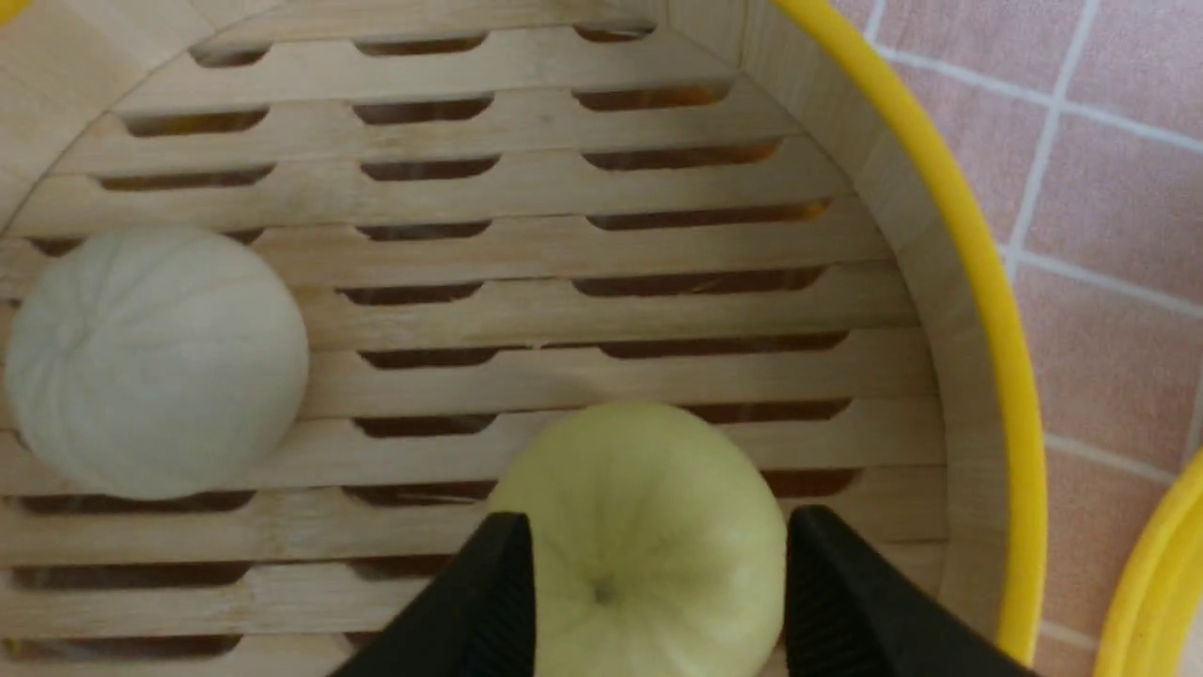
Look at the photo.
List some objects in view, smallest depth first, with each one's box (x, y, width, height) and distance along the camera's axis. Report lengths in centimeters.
1. white dumpling: [490, 402, 297, 275], 12.8 cm
2. white dumpling: [4, 227, 304, 272], 14.5 cm
3. yellow round container: [1095, 455, 108, 222], 16.7 cm
4. bamboo steamer basket: [0, 0, 1045, 677], 18.5 cm

